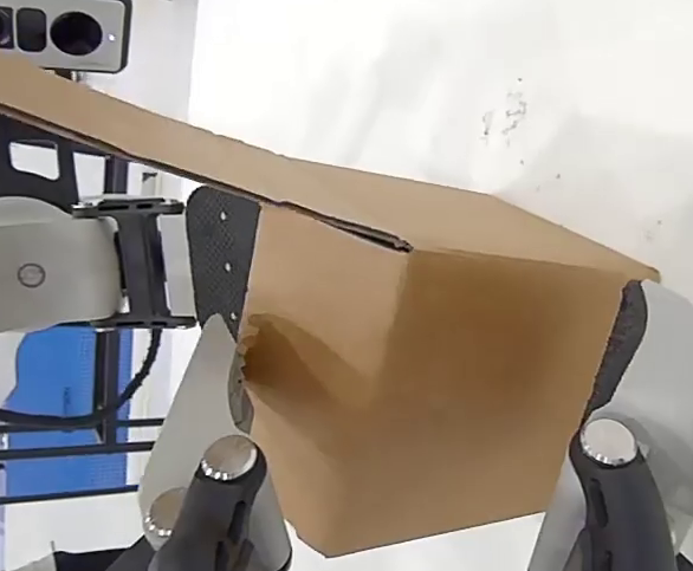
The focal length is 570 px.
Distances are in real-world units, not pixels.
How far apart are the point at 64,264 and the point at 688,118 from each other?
21.2 cm

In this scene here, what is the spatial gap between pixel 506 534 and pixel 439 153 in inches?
5.97

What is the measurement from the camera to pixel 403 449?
125 mm

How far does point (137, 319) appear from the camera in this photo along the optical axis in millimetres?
233

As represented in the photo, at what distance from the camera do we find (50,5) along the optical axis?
0.719 feet

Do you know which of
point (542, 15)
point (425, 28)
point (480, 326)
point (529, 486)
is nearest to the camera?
point (480, 326)

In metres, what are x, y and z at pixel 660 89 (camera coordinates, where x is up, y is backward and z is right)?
(0.053, -0.139, 0.081)

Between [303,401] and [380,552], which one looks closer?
[303,401]

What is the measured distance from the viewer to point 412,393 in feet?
0.392

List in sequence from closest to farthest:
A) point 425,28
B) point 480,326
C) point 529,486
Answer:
point 480,326 < point 529,486 < point 425,28

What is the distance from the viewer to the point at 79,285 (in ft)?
0.745

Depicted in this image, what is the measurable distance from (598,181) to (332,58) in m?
0.236

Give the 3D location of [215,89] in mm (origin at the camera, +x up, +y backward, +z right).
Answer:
(199, -607, -135)

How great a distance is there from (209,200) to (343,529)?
0.417 feet

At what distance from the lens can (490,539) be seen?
0.189 meters

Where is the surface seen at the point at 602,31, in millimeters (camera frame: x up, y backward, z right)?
(76, -160, 74)

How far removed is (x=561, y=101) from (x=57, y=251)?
7.22 inches

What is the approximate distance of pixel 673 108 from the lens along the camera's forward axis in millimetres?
135

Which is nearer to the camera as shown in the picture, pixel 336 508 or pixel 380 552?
pixel 336 508

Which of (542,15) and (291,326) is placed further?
(542,15)

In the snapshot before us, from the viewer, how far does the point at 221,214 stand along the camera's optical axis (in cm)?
20.8

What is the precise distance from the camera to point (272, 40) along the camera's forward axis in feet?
1.499

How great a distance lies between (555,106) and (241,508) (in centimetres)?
15.1
